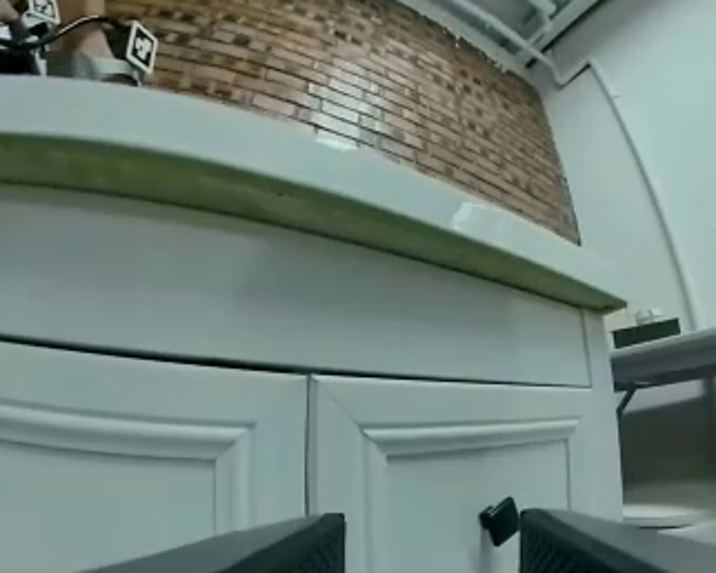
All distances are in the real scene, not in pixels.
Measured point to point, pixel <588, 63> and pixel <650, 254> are 1.125 m apart.
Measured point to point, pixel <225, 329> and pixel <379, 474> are 0.126 m apart.
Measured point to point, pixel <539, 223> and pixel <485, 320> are 1.117 m apart.
